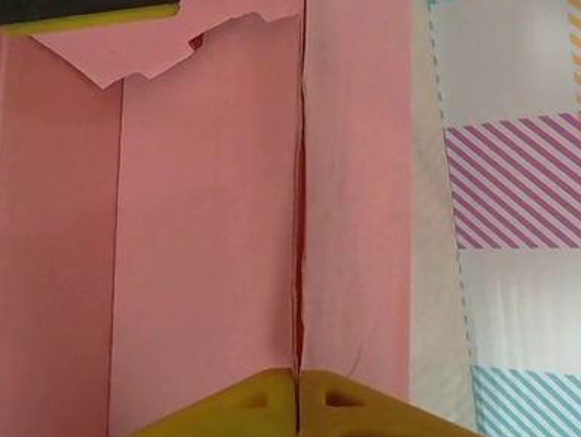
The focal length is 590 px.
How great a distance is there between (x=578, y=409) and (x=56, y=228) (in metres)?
0.372

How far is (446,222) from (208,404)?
325 millimetres

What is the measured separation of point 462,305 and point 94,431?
0.289 metres

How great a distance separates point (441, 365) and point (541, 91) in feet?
0.604

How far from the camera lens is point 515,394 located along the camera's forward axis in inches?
16.65

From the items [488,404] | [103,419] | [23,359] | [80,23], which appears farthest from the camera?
[488,404]

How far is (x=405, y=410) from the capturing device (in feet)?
0.254

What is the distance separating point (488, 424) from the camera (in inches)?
17.29

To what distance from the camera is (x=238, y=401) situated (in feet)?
0.268

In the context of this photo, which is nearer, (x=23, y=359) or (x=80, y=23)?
(x=80, y=23)

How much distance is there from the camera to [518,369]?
1.373ft

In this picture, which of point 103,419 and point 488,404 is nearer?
point 103,419

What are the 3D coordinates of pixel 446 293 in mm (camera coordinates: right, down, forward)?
(100, 47, 383)

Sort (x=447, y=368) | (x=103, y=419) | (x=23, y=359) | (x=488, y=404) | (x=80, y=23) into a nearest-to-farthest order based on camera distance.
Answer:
(x=80, y=23) → (x=23, y=359) → (x=103, y=419) → (x=447, y=368) → (x=488, y=404)

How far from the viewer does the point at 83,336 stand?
0.553 ft

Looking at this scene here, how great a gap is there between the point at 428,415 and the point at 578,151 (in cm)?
34.0

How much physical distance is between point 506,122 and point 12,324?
1.089ft

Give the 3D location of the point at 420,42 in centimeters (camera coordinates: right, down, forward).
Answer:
(8.4, -11.3, 37.4)

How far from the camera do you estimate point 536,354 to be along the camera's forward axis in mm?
409

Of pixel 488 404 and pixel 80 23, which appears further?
pixel 488 404

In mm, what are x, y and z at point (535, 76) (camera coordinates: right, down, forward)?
(156, -91, 372)

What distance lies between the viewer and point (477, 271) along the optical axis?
420mm

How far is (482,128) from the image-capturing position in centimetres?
39.8
